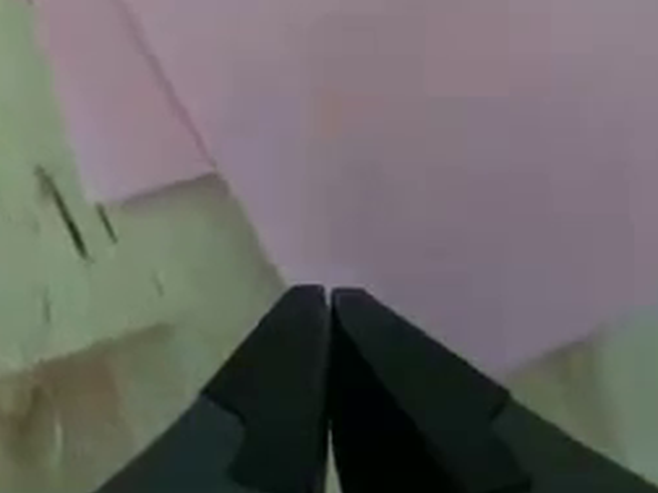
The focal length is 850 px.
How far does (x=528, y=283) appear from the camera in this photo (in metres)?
0.122

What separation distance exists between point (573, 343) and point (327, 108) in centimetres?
4.7

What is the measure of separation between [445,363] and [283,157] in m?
0.050

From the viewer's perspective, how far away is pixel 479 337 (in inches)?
4.84

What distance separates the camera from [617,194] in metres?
0.120

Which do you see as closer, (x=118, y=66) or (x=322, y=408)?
(x=322, y=408)

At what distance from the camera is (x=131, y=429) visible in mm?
128

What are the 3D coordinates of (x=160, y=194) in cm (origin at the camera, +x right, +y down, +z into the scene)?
(-2.5, -0.8, 12.5)

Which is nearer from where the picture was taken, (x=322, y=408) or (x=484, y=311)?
(x=322, y=408)

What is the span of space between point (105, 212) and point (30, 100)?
0.069 ft

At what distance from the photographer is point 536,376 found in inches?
4.83

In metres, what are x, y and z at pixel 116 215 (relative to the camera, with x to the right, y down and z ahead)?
(-0.032, -0.005, 0.126)

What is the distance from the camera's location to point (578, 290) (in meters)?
0.121

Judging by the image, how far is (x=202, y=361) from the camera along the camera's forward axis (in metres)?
0.127

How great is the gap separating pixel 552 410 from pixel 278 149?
5.3cm

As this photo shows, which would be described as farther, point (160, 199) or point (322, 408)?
point (160, 199)

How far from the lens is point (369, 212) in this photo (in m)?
0.123

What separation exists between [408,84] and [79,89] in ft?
0.161

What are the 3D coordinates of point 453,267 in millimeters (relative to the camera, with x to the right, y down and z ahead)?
(17, 3, 122)

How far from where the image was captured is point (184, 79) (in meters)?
0.124
